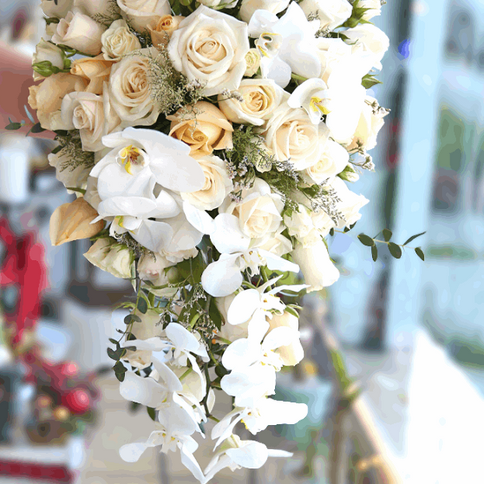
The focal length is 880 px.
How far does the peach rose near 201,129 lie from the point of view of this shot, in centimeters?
68.7 cm.
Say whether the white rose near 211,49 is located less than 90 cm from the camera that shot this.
Yes.
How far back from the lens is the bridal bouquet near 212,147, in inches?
27.5 in.
